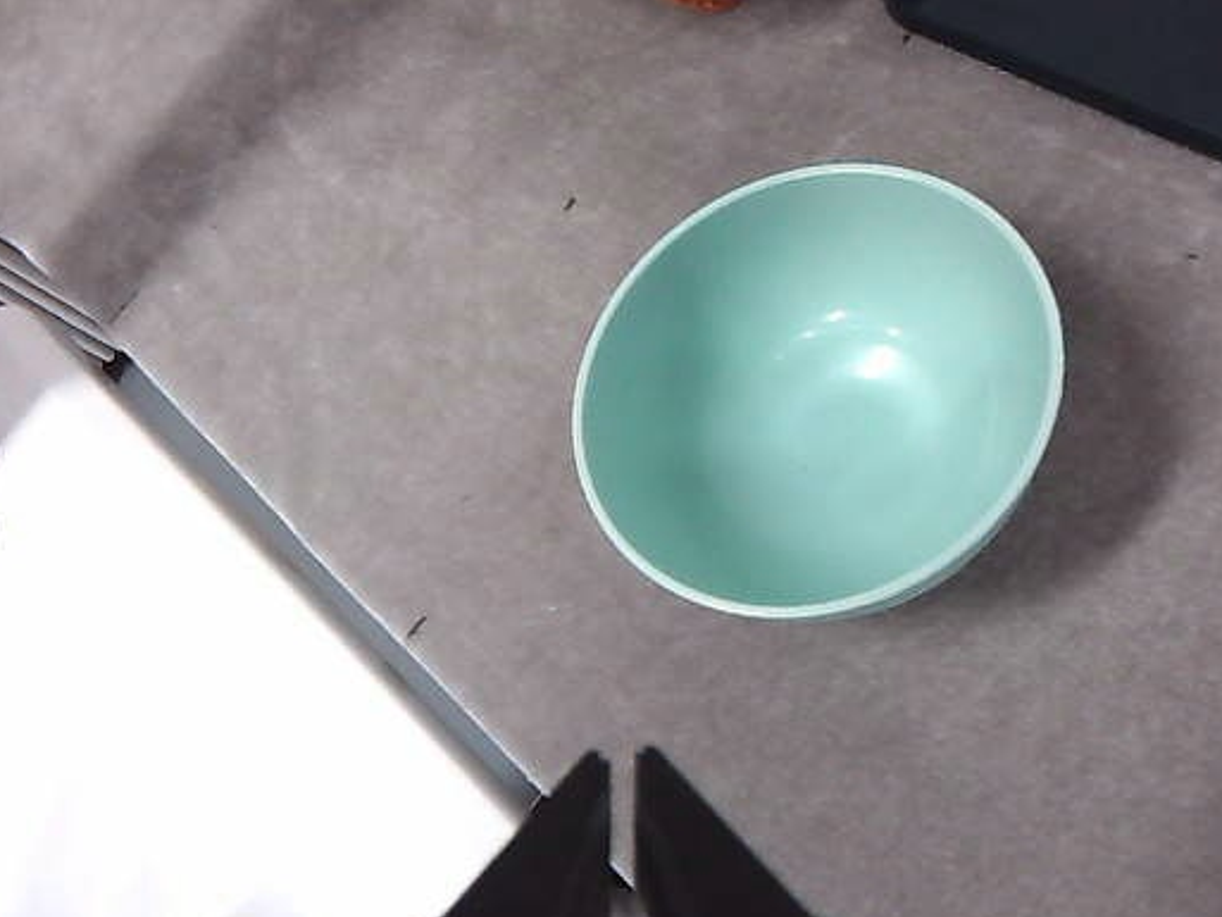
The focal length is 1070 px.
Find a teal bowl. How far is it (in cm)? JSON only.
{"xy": [818, 389], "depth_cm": 31.2}
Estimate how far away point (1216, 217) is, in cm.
28.9
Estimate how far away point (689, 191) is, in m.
0.362
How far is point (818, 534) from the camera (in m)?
0.298
